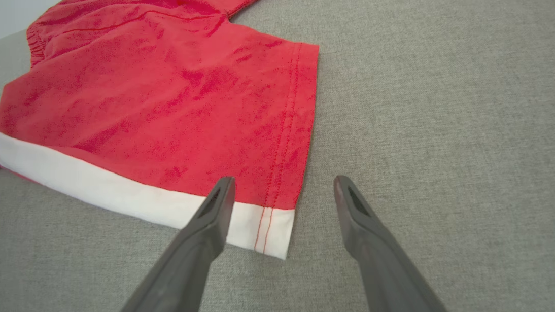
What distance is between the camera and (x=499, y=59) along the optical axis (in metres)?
0.15

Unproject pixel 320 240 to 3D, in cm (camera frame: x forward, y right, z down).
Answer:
(12.9, 2.3, 4.4)

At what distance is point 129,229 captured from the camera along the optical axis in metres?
0.16

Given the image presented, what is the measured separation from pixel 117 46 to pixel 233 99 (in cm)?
12.9

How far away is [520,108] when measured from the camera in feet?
0.44

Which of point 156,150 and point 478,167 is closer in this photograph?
point 478,167

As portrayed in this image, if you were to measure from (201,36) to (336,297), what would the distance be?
211 mm

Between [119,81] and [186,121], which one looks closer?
[186,121]

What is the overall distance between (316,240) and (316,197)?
23 millimetres

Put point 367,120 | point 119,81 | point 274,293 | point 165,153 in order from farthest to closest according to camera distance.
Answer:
point 119,81, point 165,153, point 367,120, point 274,293

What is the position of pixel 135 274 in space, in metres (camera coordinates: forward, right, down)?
(0.147, -0.082, 0.069)

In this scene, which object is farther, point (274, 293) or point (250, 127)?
point (250, 127)

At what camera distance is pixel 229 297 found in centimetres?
13.0

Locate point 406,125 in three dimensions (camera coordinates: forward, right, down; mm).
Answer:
(143, 76, -18)

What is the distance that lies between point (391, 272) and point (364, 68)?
140 mm

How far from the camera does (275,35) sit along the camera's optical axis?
20.3 centimetres

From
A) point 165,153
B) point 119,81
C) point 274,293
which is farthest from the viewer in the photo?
point 119,81

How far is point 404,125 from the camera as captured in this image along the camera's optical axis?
14.3 cm

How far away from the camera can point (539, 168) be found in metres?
0.12

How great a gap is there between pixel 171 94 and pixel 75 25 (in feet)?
0.47

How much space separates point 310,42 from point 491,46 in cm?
12.5

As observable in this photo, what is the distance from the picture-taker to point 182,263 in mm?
68

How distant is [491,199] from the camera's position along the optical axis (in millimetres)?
119
